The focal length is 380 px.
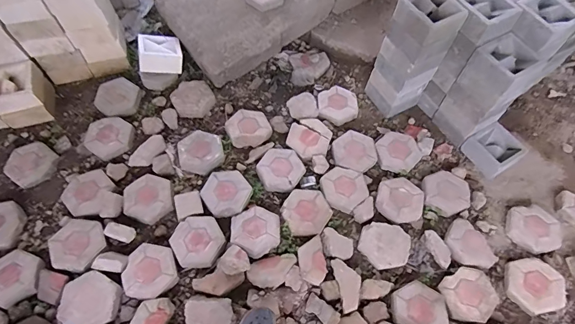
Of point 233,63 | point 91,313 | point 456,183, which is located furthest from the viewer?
point 233,63

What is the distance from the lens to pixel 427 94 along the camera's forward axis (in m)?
1.796

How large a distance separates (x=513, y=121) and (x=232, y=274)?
61.23 inches

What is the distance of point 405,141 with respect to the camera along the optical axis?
5.790 feet

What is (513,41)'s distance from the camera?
1.463 meters

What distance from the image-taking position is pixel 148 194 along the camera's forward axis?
155.9 centimetres

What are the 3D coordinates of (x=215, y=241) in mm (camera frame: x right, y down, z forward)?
(-282, 310, 1478)

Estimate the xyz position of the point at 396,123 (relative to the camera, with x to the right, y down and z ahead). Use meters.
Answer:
(0.540, -0.193, 1.873)

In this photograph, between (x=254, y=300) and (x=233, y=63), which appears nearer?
(x=254, y=300)

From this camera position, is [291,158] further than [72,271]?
Yes

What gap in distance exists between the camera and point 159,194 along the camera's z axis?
1559 millimetres

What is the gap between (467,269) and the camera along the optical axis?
1.461 meters

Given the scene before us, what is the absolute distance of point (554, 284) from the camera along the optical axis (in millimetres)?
1395

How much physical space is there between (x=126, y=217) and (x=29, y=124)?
28.21 inches

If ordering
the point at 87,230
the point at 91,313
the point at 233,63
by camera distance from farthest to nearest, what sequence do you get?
the point at 233,63
the point at 87,230
the point at 91,313

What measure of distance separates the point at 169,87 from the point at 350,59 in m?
0.933

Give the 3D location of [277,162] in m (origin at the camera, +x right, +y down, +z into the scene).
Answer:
(-0.046, 0.004, 1.699)

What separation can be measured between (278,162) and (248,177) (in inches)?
5.99

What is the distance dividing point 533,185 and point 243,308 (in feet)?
4.455

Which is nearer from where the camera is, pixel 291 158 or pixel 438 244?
pixel 438 244

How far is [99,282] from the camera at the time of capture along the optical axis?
139.7 centimetres

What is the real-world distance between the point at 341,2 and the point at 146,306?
166.4cm

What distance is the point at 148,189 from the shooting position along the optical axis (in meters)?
1.567
